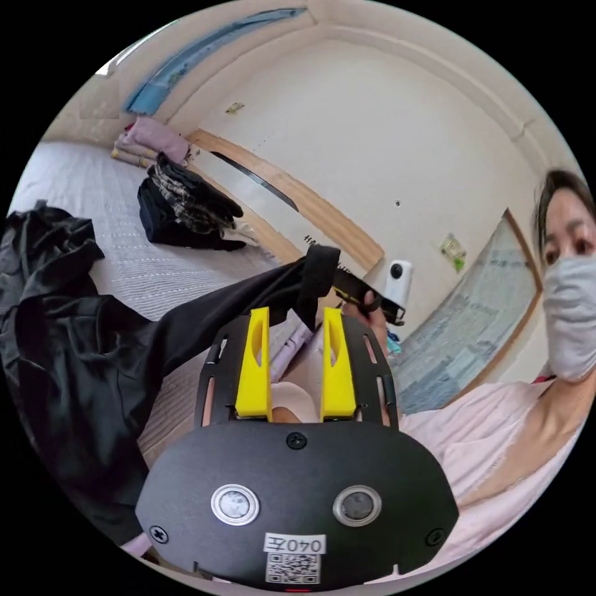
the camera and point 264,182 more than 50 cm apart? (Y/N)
Y
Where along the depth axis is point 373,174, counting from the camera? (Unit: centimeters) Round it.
88 cm
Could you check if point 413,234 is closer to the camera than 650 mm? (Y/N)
N
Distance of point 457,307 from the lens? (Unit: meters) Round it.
1.02 m
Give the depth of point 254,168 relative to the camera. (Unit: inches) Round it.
40 in
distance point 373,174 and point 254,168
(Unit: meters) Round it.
0.82 m
